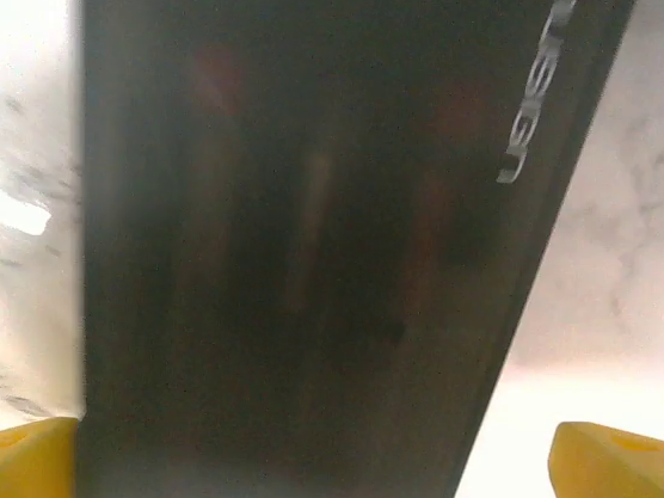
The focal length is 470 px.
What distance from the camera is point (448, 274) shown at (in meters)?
0.08

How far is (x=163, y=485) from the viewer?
87 millimetres

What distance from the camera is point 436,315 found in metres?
0.08

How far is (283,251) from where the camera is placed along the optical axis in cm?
7.3

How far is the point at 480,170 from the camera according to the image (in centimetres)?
7.1

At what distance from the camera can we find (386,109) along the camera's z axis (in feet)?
0.22

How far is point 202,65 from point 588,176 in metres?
0.08

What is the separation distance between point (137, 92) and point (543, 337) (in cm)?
9.6

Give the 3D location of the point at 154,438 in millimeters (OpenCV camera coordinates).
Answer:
(-32, 35, 83)

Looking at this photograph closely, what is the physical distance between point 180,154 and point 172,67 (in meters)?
0.01

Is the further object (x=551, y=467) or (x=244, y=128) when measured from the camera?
(x=551, y=467)

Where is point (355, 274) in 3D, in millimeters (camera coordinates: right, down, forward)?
(4, 4, 75)

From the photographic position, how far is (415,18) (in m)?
0.06

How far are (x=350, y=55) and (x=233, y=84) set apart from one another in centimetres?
1.7

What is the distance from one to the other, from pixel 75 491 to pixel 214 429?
3.2cm

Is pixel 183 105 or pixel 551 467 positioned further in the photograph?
pixel 551 467

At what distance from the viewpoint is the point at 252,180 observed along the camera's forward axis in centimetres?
7.0

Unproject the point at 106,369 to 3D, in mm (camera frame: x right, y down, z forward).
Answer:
(-39, 21, 79)

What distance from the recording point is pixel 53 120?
0.08 metres

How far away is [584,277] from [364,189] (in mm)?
61
